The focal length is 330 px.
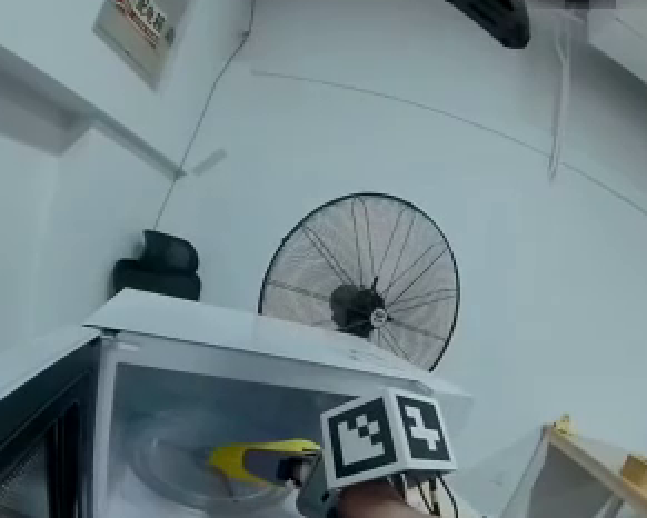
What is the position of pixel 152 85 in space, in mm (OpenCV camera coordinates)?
(-627, -715, 1229)

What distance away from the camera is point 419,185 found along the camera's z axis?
1.722 meters

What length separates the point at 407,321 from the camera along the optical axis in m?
1.155

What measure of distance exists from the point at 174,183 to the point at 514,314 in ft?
6.097

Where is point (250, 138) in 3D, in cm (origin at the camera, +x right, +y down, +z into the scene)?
(-35.6, -62.3, 174.3)

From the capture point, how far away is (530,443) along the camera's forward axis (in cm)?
159.8

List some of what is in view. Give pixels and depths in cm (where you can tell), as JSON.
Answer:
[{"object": "fan", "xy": [359, 279]}, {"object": "corn", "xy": [230, 461], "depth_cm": 32.6}]

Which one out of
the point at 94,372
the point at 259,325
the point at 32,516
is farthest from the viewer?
the point at 259,325

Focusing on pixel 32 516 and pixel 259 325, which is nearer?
pixel 32 516

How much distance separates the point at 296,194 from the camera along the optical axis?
171.1 cm

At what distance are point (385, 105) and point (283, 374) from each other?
69.05 inches

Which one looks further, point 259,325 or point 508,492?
point 508,492

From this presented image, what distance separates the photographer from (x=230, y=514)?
0.300 meters

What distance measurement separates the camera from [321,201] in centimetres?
170.9

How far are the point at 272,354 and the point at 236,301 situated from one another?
55.10 inches

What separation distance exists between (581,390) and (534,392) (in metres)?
0.334

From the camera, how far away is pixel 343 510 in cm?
21.1

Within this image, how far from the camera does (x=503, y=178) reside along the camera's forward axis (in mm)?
1735
